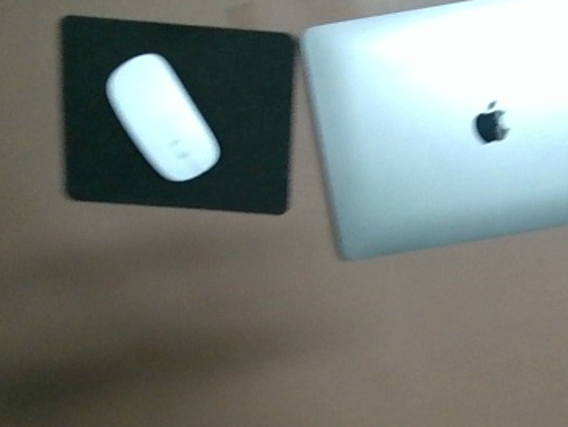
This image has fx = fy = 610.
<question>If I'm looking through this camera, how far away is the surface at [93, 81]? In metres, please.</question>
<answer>0.572</answer>
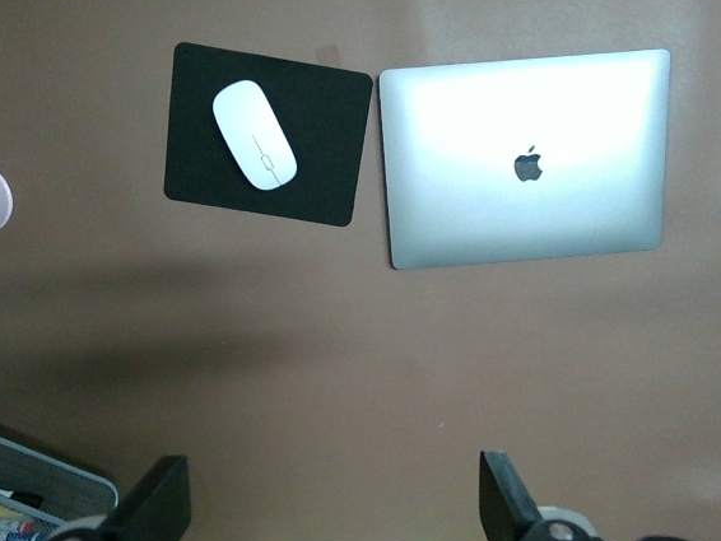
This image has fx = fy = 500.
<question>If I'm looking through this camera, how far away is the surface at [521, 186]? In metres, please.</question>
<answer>0.533</answer>
